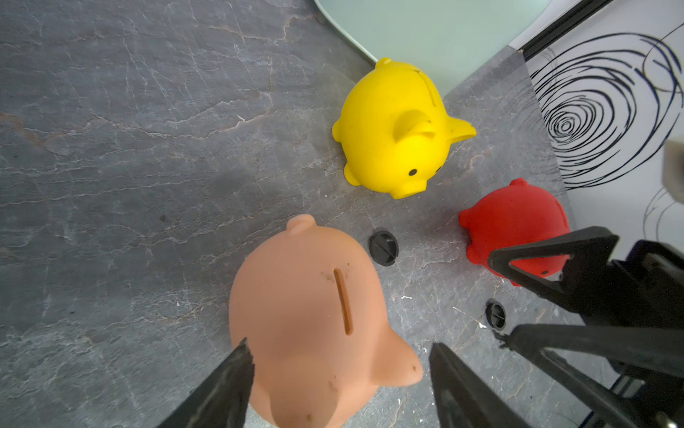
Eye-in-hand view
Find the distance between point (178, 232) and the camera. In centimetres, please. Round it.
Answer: 19 centimetres
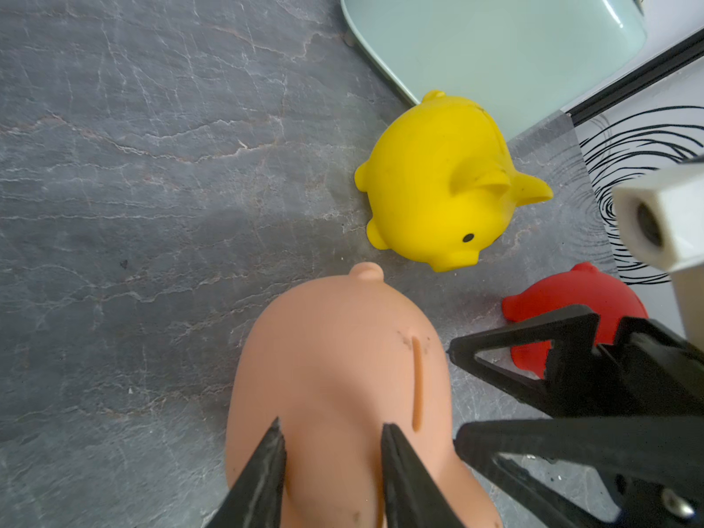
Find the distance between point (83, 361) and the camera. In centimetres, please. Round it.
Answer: 13 centimetres
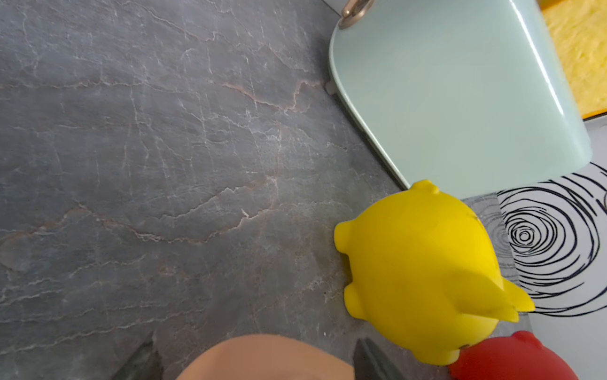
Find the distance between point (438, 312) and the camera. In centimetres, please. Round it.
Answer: 22 centimetres
